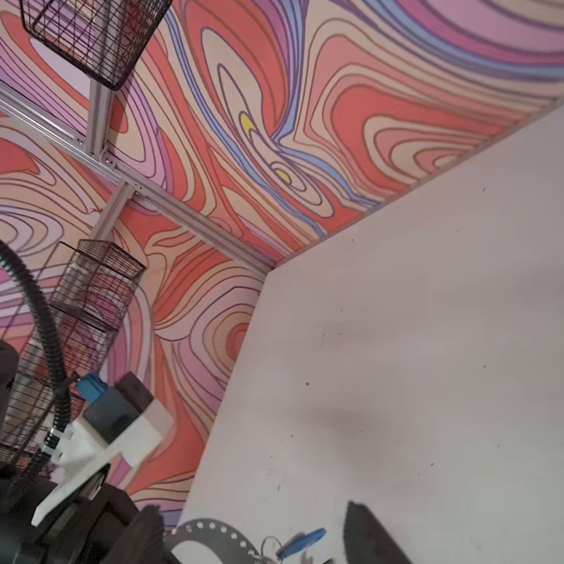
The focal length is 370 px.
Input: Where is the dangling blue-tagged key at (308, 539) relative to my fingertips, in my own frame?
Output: right: 6.8 cm, down: 29.6 cm, forward: 19.0 cm
